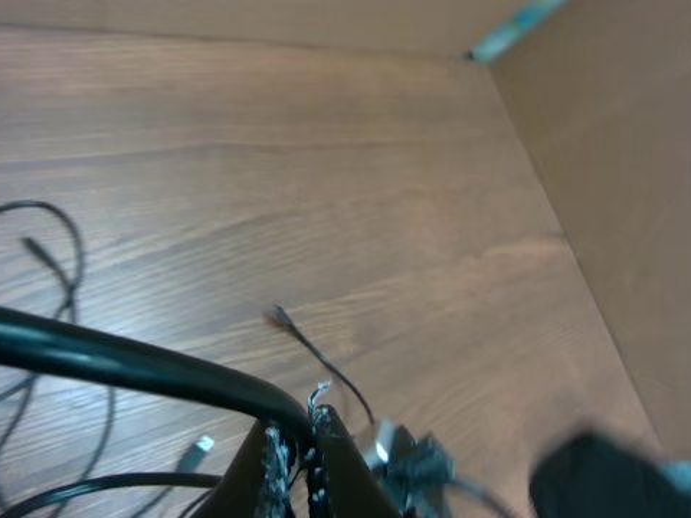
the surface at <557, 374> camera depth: 0.77 m
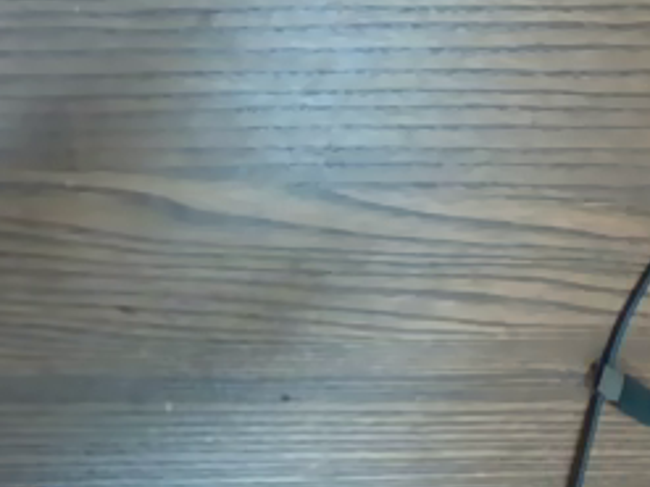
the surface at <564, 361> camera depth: 0.36 m
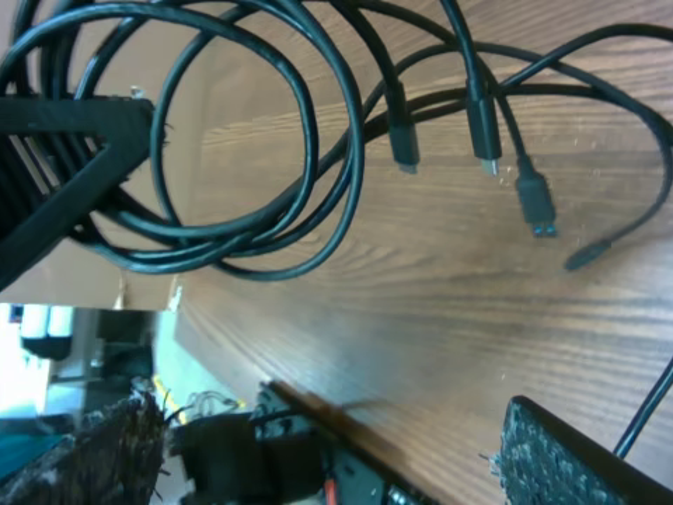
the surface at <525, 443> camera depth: 0.08 m
